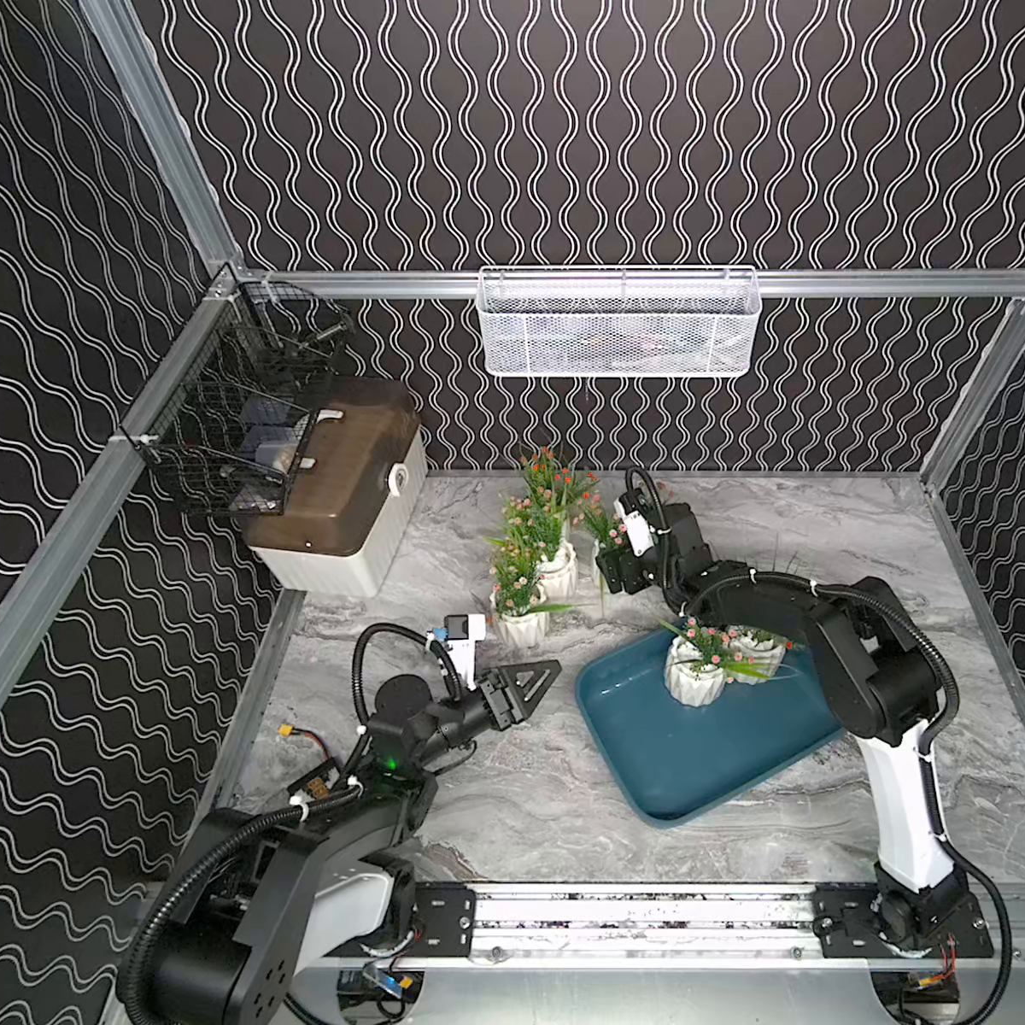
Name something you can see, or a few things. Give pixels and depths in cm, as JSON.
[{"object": "brown storage box lid", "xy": [371, 423], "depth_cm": 101.1}]
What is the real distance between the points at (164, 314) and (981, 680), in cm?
124.5
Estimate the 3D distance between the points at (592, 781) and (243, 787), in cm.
47.3
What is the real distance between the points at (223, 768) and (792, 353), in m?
1.096
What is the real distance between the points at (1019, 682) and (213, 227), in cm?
136.8
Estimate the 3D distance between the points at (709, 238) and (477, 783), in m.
0.840
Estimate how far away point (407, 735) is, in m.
0.652
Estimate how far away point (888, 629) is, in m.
0.591
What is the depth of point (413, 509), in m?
1.157
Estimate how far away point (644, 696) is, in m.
0.933
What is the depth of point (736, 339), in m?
0.957
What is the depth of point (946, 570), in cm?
109.8
